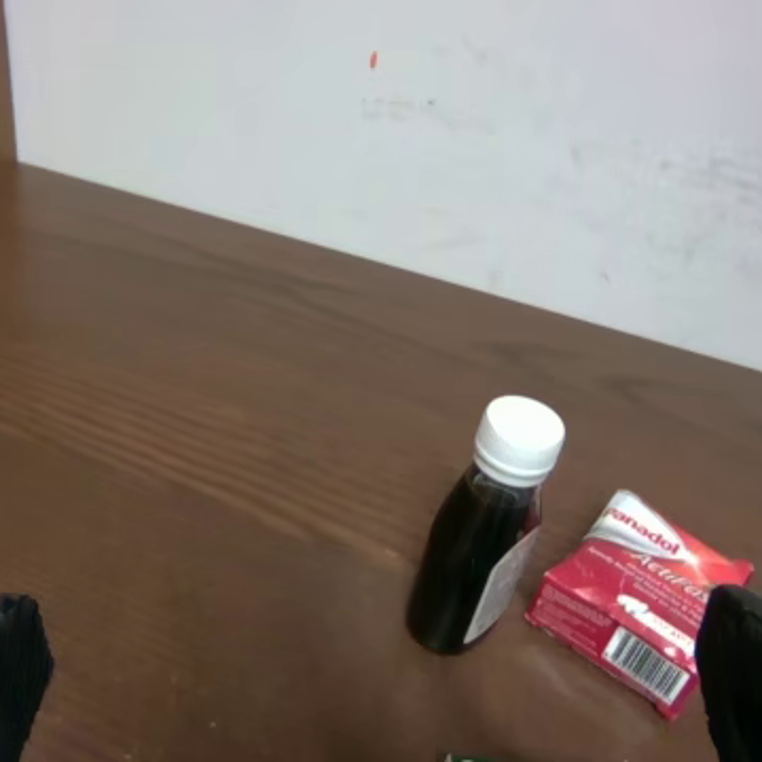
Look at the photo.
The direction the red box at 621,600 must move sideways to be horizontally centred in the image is left.
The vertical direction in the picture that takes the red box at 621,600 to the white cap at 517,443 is up.
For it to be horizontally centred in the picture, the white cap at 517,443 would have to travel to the left.
